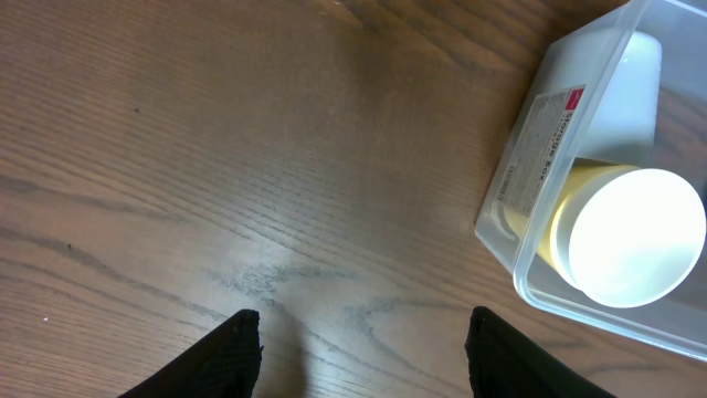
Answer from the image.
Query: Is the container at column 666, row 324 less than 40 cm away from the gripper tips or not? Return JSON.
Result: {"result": true}
